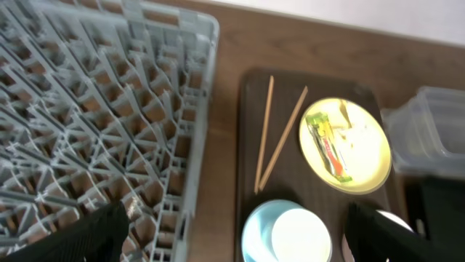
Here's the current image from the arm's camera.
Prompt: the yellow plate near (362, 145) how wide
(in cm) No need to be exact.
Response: 19

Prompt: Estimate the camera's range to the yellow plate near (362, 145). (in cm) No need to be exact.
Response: 47

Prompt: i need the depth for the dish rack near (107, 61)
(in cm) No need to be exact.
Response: 40

